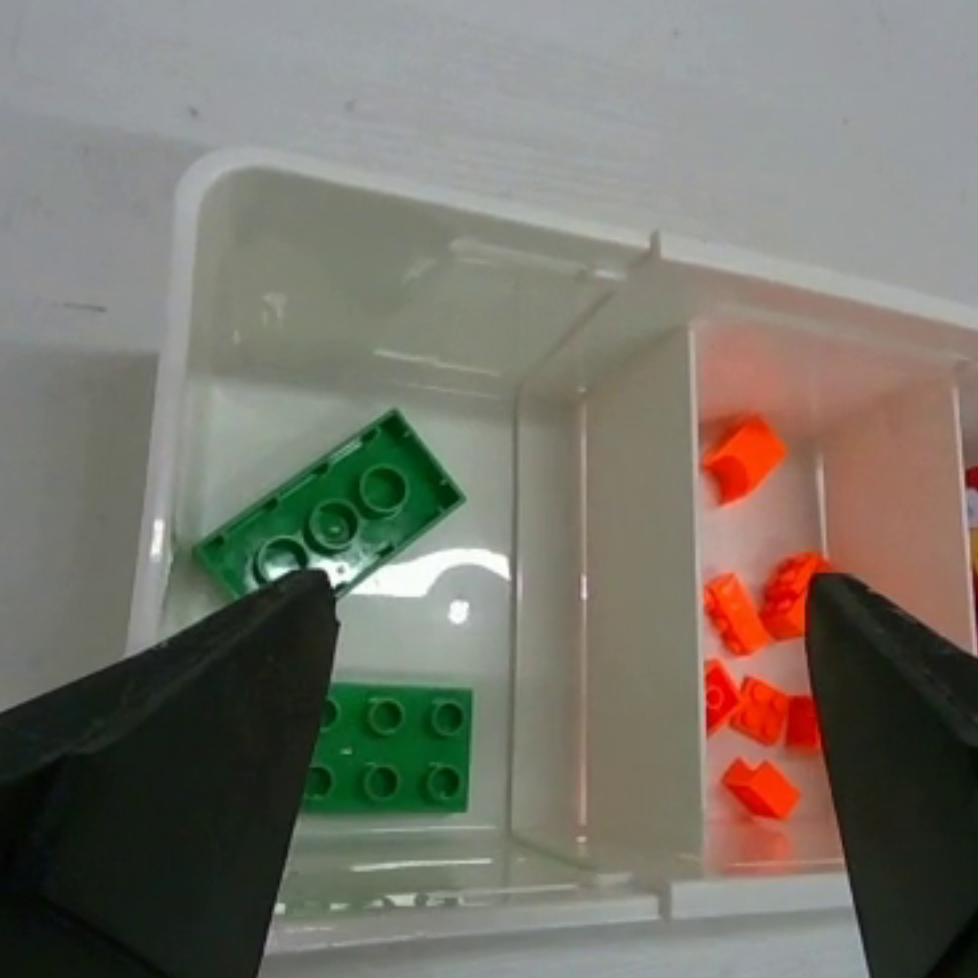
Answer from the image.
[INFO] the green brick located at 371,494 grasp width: 3.1 cm.
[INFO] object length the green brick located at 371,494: 6.1 cm.
